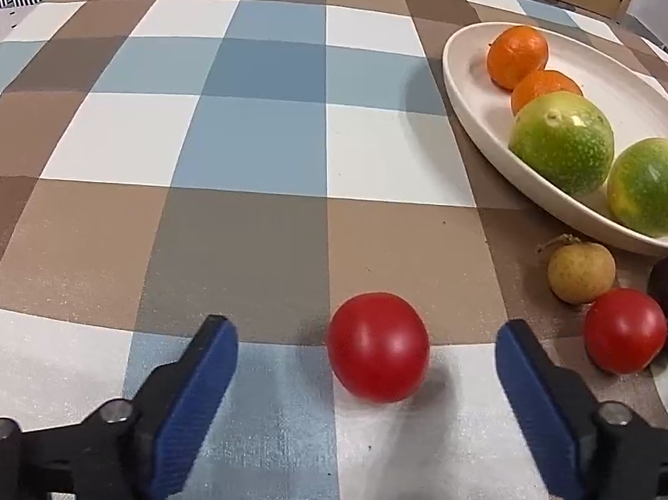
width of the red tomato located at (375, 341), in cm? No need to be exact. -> About 3 cm.
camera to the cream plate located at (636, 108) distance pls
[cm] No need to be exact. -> About 27 cm.
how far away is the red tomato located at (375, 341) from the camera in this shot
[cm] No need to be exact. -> About 11 cm.
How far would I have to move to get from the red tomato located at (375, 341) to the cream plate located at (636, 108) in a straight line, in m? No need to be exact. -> About 0.28 m.
